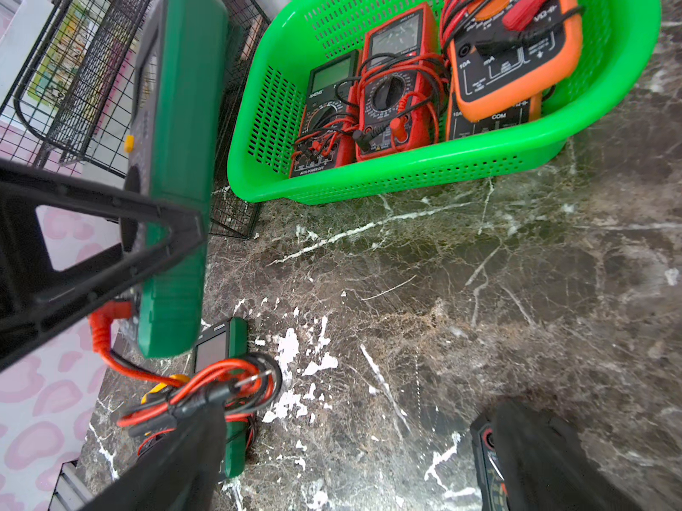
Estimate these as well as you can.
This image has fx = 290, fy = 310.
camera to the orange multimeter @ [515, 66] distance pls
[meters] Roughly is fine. Maybe 0.18 meters.
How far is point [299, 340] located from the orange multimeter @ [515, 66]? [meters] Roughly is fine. I'd say 0.31 meters.
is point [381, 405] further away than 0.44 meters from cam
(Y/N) N
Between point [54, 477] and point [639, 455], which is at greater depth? It would be point [54, 477].
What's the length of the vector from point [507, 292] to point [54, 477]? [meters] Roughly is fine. Around 0.85 meters.
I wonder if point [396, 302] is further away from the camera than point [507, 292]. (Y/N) Y
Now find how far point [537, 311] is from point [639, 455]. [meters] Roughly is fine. My estimate is 0.10 meters.
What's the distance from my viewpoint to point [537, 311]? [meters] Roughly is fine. Estimated at 0.22 meters.
